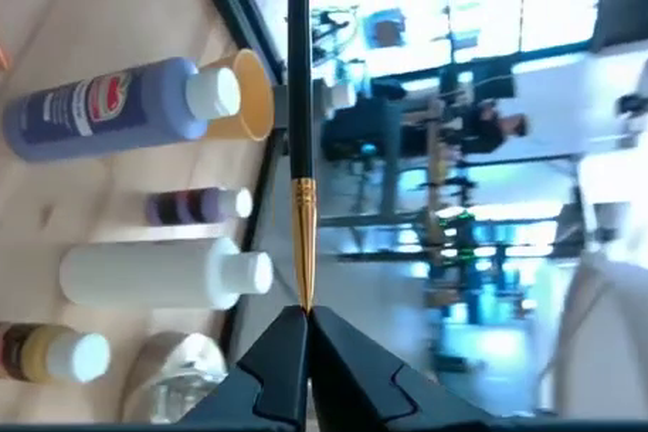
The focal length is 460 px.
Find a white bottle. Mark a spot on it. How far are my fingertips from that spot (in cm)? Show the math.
Where the fingertips would meet: at (317, 330), depth ~ 10.9 cm
White bottle: at (194, 274), depth ~ 29.7 cm
Ahead = object depth - fingertip depth = 29.7 - 10.9 = 18.8 cm
Right of the fingertips ~ -6.1 cm
Down from the fingertips ~ -0.4 cm
Distance = sqrt(ahead**2 + right**2 + down**2) = sqrt(18.8**2 + (-6.1)**2 + (-0.4)**2) = 19.8 cm
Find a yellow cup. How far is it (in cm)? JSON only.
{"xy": [248, 126], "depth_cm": 45.2}
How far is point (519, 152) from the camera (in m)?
4.120
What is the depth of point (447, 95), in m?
4.034
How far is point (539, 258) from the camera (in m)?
4.040
